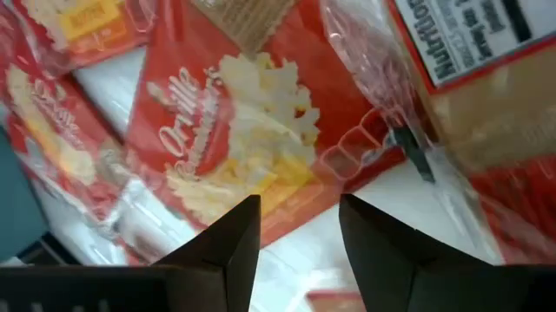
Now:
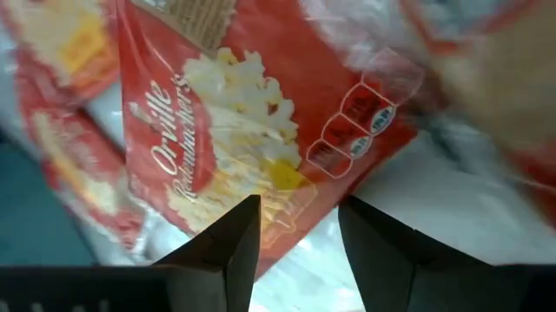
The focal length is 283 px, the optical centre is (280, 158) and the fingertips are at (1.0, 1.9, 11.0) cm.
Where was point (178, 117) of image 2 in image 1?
[200, 104]
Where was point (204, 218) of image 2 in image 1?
[202, 200]
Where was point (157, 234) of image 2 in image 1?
[133, 207]
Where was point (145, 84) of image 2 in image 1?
[173, 69]
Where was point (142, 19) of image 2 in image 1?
[185, 9]
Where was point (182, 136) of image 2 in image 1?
[199, 122]
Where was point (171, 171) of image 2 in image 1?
[177, 152]
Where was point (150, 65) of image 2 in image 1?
[184, 53]
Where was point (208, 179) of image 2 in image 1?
[216, 165]
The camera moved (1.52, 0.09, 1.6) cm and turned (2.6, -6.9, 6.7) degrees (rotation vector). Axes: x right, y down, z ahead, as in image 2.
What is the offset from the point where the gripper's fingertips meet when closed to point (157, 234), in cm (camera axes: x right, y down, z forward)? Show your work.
In image 1: (133, 207)
Lens distortion: small
Without the rotation = (133, 207) rotated by (-2.6, 6.9, -6.7) degrees = (180, 232)
Disparity in x = 180 - 157 = 23 px
Pixels from centre = 180 - 280 = -100 px
Depth = (focal length × move right - pixels from centre × move ahead) / disparity = (283 × 1.52 - (-100) × 1.6) / 23 = (430.16 - (-160)) / 23 = 590.16 / 23 = 25.7 cm
Right of the camera = (x - centre x) × depth / focal length = (157 - 280) × 25.7 / 283 = -11.2 cm
Down from the camera = (y - centre y) × depth / focal length = (234 - 158) × 25.7 / 283 = 6.9 cm
Offset = (right, down, depth) - fingertips = (-11.2, 6.9, 25.7) - (1.0, 1.9, 11.0) = (-12.2, 5.0, 14.7) cm
Would closing now pinch that exact spot? no
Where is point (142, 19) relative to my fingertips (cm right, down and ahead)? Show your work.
In image 1: (185, 9)
Lens distortion: small
Without the rotation = (185, 9) rotated by (-2.6, 6.9, -6.7) degrees = (208, 39)
Disparity in x = 208 - 142 = 66 px
Pixels from centre = 208 - 280 = -72 px
Depth = (focal length × move right - pixels from centre × move ahead) / disparity = (283 × 1.52 - (-72) × 1.6) / 66 = (430.16 - (-115.2)) / 66 = 545.36 / 66 = 8.3 cm
Right of the camera = (x - centre x) × depth / focal length = (142 - 280) × 8.3 / 283 = -4.0 cm
Down from the camera = (y - centre y) × depth / focal length = (19 - 158) × 8.3 / 283 = -4.1 cm
Offset = (right, down, depth) - fingertips = (-4.0, -4.1, 8.3) - (1.0, 1.9, 11.0) = (-5.0, -6.0, -2.7) cm
Would closing now pinch that exact spot? no
